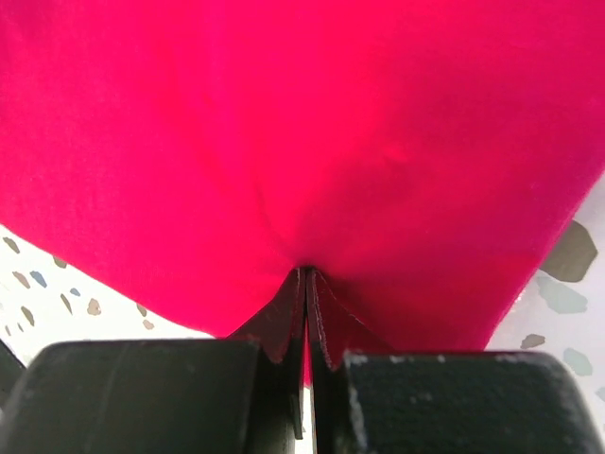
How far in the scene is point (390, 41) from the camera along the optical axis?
10.8 centimetres

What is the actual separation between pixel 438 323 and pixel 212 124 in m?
0.11

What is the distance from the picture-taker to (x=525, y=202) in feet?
0.36

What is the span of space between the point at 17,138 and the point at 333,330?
0.20 m

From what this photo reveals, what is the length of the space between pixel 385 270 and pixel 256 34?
0.09m

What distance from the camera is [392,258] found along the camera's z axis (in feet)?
0.43

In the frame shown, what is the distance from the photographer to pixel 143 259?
18.1 cm

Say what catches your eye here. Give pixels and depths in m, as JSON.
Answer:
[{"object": "red t-shirt", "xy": [302, 132], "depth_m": 0.128}]

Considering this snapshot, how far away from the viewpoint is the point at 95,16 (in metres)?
0.15

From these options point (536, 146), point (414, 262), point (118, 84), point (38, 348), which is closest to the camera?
point (536, 146)

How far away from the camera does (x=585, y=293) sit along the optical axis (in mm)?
116

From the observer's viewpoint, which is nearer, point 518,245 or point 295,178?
point 518,245

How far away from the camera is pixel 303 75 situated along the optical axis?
12.1cm

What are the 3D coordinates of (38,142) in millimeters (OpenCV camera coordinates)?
(-135, -45, 182)

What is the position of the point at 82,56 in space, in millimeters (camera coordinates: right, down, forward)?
(-96, -75, 155)

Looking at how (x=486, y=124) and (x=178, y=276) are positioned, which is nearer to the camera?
(x=486, y=124)

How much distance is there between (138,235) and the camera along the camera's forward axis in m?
0.18

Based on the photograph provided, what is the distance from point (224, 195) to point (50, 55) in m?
0.10
